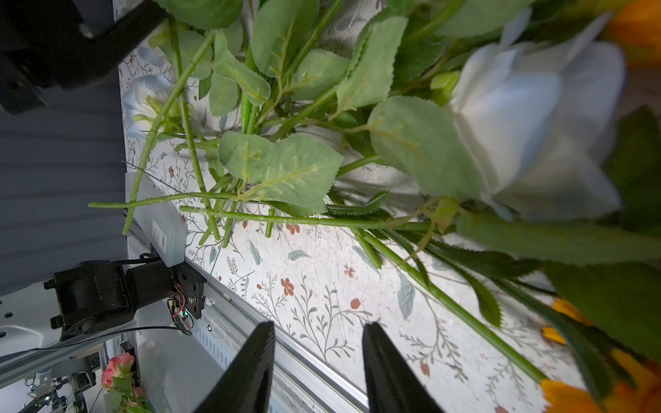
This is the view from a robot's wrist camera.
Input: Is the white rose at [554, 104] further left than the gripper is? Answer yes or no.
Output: No.
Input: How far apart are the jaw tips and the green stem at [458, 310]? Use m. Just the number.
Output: 0.10
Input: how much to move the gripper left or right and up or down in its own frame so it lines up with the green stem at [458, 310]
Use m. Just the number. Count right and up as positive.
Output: [0.08, -0.03]
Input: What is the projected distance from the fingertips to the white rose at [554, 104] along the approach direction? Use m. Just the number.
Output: 0.01
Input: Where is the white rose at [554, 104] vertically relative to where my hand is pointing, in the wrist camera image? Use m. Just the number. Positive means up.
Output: 0.08
